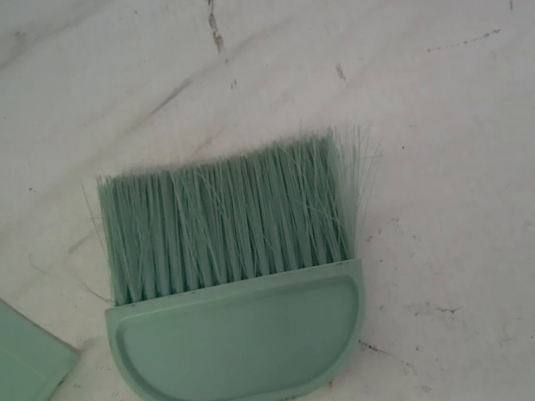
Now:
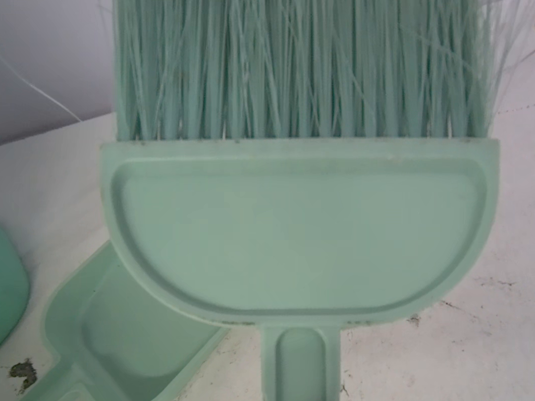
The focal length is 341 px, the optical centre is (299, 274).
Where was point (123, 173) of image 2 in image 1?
moved
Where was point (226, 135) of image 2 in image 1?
moved
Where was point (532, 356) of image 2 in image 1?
out of view
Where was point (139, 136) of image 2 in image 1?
moved
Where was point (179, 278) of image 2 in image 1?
moved
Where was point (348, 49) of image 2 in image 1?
moved
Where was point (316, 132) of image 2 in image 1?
moved
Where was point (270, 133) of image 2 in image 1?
moved
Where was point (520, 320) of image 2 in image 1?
[466, 363]
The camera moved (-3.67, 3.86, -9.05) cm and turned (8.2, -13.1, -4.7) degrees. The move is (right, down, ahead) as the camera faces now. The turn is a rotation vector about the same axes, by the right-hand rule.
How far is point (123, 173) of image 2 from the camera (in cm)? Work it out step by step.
Match in image 1: it moved, so can't triangulate
Depth ≈ 10.0 cm
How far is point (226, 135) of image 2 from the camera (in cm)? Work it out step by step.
Match in image 1: it moved, so can't triangulate
Depth ≈ 10.1 cm
